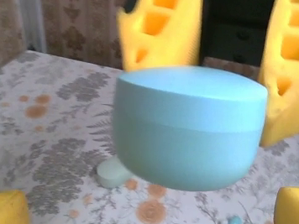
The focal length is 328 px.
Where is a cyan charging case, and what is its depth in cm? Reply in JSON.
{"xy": [190, 126], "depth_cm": 7.0}
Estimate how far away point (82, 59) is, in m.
0.885
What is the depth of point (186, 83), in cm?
7.8
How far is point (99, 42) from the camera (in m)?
0.839
